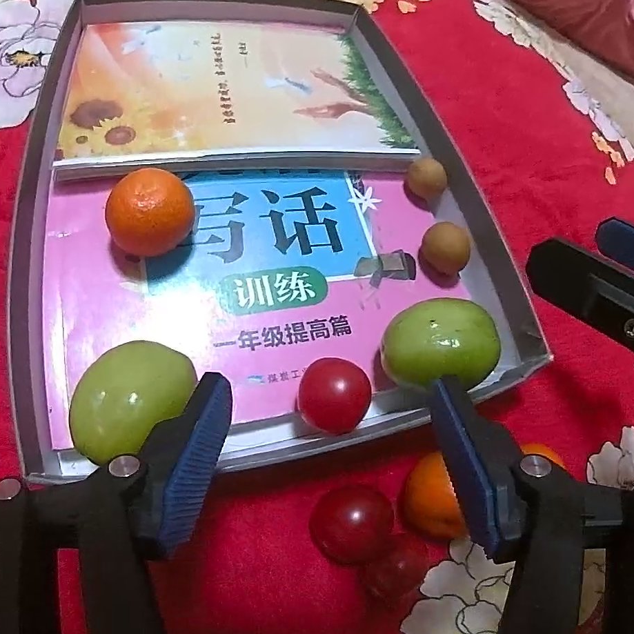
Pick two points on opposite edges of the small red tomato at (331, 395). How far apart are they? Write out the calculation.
Physical size: about 2.8 cm
Edge pixels: (299, 386), (369, 407)
Size in the image = sqrt((369 - 299)^2 + (407 - 386)^2) = 73 px
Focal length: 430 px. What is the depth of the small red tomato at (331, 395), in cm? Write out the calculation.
Depth = focal length * physical size / size in the image = 430 * 2.8 / 73 = 16.5 cm
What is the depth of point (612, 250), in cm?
16.2
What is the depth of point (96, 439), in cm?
10.6
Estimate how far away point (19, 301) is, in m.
0.127
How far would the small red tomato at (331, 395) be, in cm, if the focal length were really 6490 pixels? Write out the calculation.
Depth = focal length * physical size / size in the image = 6490 * 2.8 / 73 = 248.9 cm
